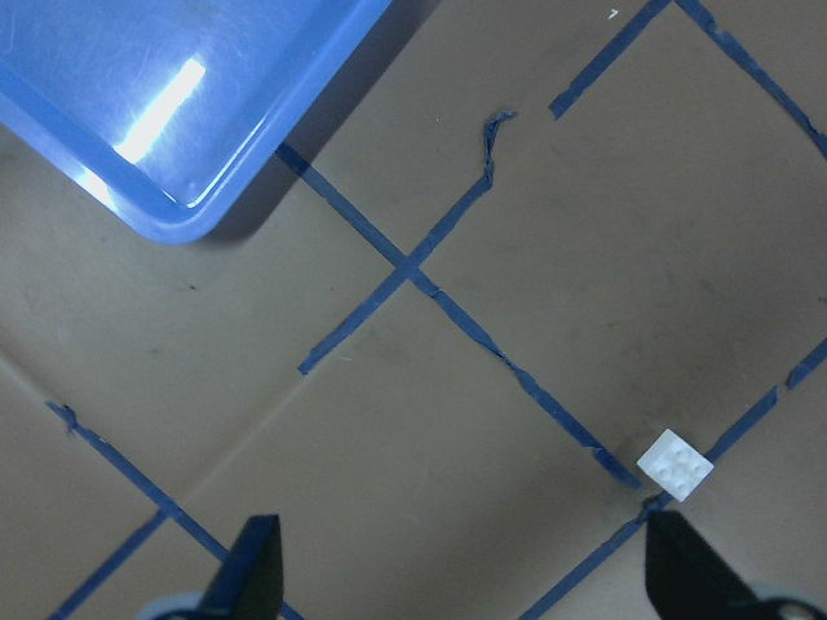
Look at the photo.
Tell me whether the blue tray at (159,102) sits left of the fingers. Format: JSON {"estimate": true}
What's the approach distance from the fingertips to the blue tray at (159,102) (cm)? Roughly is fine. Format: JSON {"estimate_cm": 24}
